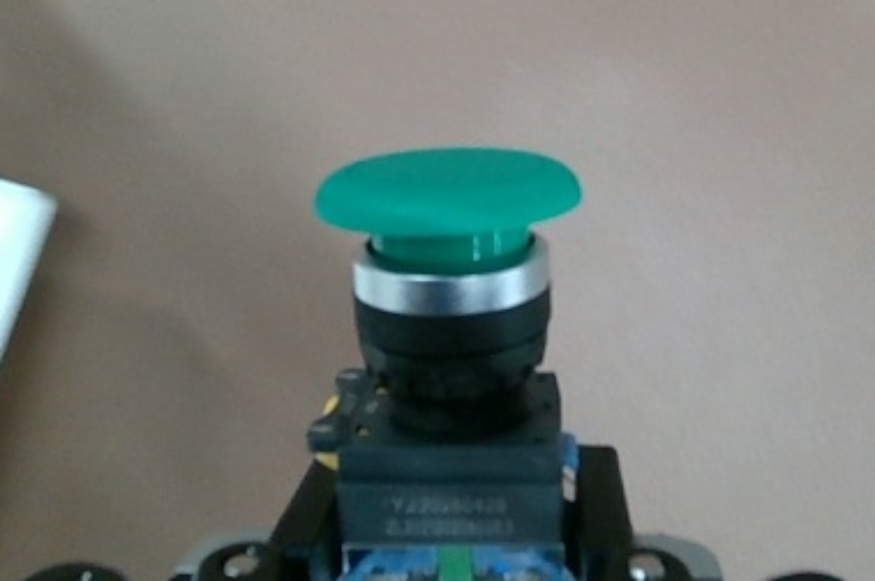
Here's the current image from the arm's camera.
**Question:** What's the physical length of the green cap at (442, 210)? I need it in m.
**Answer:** approximately 0.036 m

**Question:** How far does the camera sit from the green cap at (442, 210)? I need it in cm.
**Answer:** approximately 12.4 cm

